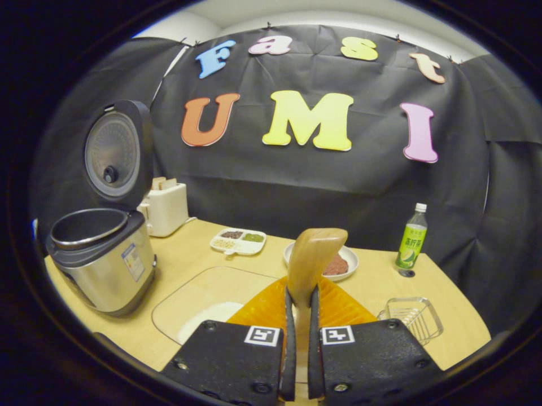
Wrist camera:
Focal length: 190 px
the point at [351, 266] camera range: 40.3 centimeters
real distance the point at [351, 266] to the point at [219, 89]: 98.3 centimeters
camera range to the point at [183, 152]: 78.1 centimeters
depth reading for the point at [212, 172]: 75.7 centimeters
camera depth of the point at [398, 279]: 33.9 centimeters
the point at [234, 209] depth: 76.4 centimeters
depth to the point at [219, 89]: 69.3 centimeters
